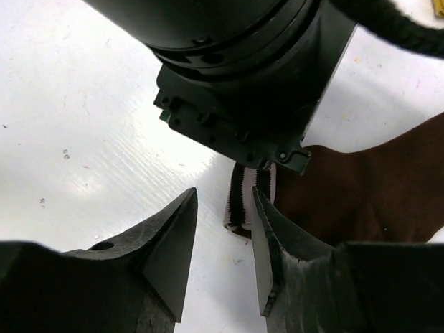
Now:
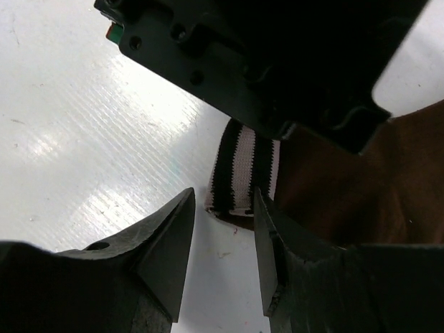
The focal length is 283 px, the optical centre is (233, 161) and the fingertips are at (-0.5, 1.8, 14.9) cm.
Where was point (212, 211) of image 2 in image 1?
[230, 226]
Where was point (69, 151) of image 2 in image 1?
[123, 186]
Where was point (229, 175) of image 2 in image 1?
[239, 198]
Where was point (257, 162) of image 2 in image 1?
[259, 185]
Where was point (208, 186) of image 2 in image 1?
[225, 208]
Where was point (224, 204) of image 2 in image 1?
[237, 220]
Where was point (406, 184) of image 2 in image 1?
[379, 200]
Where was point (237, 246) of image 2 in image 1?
[247, 254]
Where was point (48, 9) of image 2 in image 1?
[108, 89]
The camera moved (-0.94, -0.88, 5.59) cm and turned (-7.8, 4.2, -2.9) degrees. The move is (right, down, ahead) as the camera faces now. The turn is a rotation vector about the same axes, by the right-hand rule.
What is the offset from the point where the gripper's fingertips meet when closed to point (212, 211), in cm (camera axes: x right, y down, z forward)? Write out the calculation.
In image 1: (230, 226)
Lens distortion: small
Without the rotation = (230, 226) rotated by (7.8, -4.2, 2.9) degrees = (207, 186)
Shift in y = 186 - 211 = -25 px
Pixels from centre = 186 - 161 = 25 px
Depth = (focal length * move down - pixels from centre * move ahead) / shift = (283 * (-0.88) - 25 * 5.59) / (-25) = (-249.04 - 139.75) / (-25) = -388.79 / (-25) = 15.6 cm
Right of the camera = (x - centre x) * depth / focal length = (212 - 233) * 15.6 / 283 = -1.2 cm
Down from the camera = (y - centre y) * depth / focal length = (211 - 161) * 15.6 / 283 = 2.8 cm
Offset = (right, down, depth) - fingertips = (-1.2, 2.8, 15.6) - (-0.5, 1.8, 14.9) = (-0.7, 1.0, 0.7) cm
Between the fingers? maybe
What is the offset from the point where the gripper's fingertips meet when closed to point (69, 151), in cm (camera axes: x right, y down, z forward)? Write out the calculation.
In image 1: (123, 186)
Lens distortion: small
Without the rotation = (123, 186) rotated by (7.8, -4.2, 2.9) degrees = (98, 141)
Shift in x = 98 - 69 = 29 px
Pixels from centre = 98 - 233 = -135 px
Depth = (focal length * move right - pixels from centre * move ahead) / shift = (283 * (-0.94) - (-135) * 5.59) / 29 = (-266.02 - (-754.65)) / 29 = 488.63 / 29 = 16.8 cm
Right of the camera = (x - centre x) * depth / focal length = (69 - 233) * 16.8 / 283 = -9.7 cm
Down from the camera = (y - centre y) * depth / focal length = (151 - 161) * 16.8 / 283 = -0.6 cm
Offset = (right, down, depth) - fingertips = (-9.7, -0.6, 16.8) - (-0.5, 1.8, 14.9) = (-9.2, -2.4, 1.9) cm
Between the fingers? no
